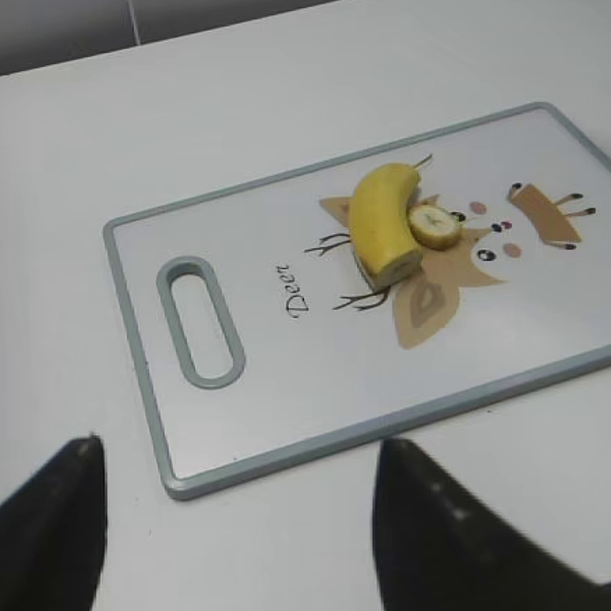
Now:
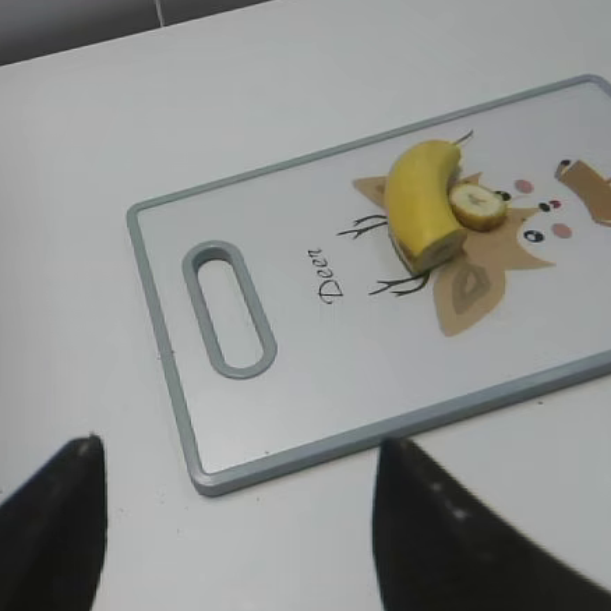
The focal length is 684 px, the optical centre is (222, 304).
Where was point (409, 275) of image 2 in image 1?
[370, 291]
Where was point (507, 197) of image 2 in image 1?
[462, 218]
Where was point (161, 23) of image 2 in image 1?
[137, 41]
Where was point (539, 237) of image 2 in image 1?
[491, 256]
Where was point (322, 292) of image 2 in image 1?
[290, 306]
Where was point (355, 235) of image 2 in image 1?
[320, 252]
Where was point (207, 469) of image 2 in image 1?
[178, 474]
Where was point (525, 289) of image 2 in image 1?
[478, 305]
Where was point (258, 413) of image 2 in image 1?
[228, 421]
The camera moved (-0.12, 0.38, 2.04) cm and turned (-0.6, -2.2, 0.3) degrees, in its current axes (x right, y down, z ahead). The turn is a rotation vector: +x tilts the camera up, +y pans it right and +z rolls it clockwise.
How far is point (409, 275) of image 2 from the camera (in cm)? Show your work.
Match in image 1: (370, 291)
Lens distortion: small
Corrected for the turn = (370, 291) rotated by (0.6, 2.2, -0.3) degrees = (398, 283)
Shift in x = 398 - 409 = -11 px
Pixels from centre = 398 - 222 = 176 px
Depth = (focal length * move right - pixels from centre * move ahead) / shift = (684 * (-0.12) - 176 * 2.04) / (-11) = (-82.08 - 359.04) / (-11) = -441.12 / (-11) = 40.1 cm
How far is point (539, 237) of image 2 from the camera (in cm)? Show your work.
Match in image 1: (491, 256)
Lens distortion: small
Corrected for the turn = (491, 256) rotated by (0.6, 2.2, -0.3) degrees = (522, 246)
Shift in x = 522 - 539 = -17 px
Pixels from centre = 522 - 222 = 300 px
Depth = (focal length * move right - pixels from centre * move ahead) / shift = (684 * (-0.12) - 300 * 2.04) / (-17) = (-82.08 - 612) / (-17) = -694.08 / (-17) = 40.8 cm
